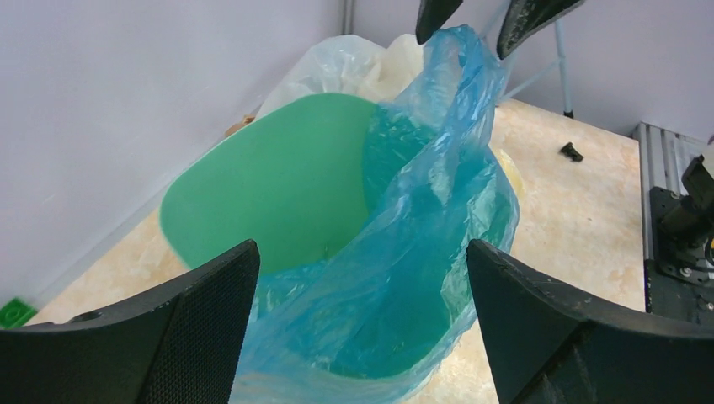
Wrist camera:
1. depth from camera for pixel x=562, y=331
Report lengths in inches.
3.1in
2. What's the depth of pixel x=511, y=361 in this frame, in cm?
10.4cm
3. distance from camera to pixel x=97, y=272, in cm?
47.3cm
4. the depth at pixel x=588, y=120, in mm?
842mm
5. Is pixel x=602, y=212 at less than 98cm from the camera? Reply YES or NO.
YES
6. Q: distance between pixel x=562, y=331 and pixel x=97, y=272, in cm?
56.1cm
